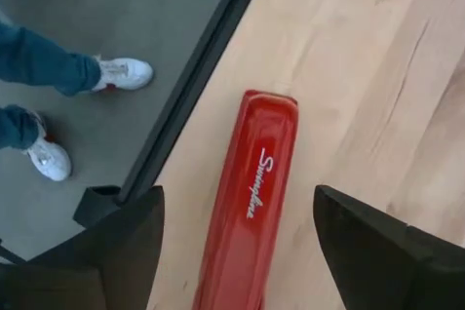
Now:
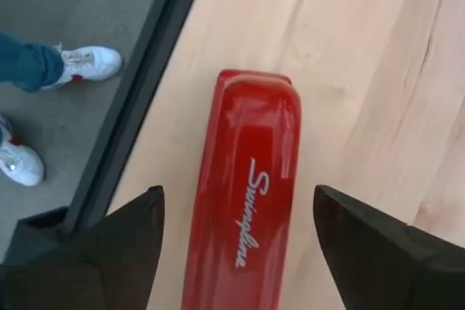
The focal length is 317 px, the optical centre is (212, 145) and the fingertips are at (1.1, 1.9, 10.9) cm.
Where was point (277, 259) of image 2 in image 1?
[272, 224]
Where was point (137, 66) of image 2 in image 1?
[186, 81]
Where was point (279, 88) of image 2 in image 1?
[287, 105]
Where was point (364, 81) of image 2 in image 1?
[352, 107]
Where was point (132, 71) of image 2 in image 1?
[181, 85]
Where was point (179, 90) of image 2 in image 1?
[215, 101]
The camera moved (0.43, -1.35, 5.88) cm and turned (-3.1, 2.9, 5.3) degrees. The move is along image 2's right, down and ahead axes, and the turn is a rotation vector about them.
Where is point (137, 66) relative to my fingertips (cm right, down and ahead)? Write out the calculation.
In image 1: (186, 81)
Lens distortion: small
Without the rotation = (186, 81) rotated by (3.1, -2.9, -5.3) degrees = (163, 66)
Shift in x = 163 - 137 = 26 px
Pixels from centre = 163 - 212 = -49 px
Depth = (focal length × move right - pixels from centre × move ahead) / shift = (317 × 0.43 - (-49) × 5.88) / 26 = (136.31 - (-288.12)) / 26 = 424.43 / 26 = 16.3 cm
Right of the camera = (x - centre x) × depth / focal length = (137 - 212) × 16.3 / 317 = -3.9 cm
Down from the camera = (y - centre y) × depth / focal length = (66 - 145) × 16.3 / 317 = -4.1 cm
Offset = (right, down, depth) - fingertips = (-3.9, -4.1, 16.3) - (1.1, 1.9, 10.9) = (-5.0, -6.0, 5.4) cm
Would the fingertips close on that exact spot? no
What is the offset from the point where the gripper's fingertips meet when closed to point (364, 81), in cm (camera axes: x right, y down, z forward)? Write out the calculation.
In image 1: (352, 107)
Lens distortion: small
Without the rotation = (352, 107) rotated by (3.1, -2.9, -5.3) degrees = (330, 79)
Shift in x = 330 - 364 = -34 px
Pixels from centre = 330 - 212 = 118 px
Depth = (focal length × move right - pixels from centre × move ahead) / shift = (317 × 0.43 - 118 × 5.88) / (-34) = (136.31 - 693.84) / (-34) = -557.53 / (-34) = 16.4 cm
Right of the camera = (x - centre x) × depth / focal length = (364 - 212) × 16.4 / 317 = 7.9 cm
Down from the camera = (y - centre y) × depth / focal length = (81 - 145) × 16.4 / 317 = -3.3 cm
Offset = (right, down, depth) - fingertips = (7.9, -3.3, 16.4) - (1.1, 1.9, 10.9) = (6.8, -5.2, 5.5) cm
Would the fingertips close on that exact spot? no
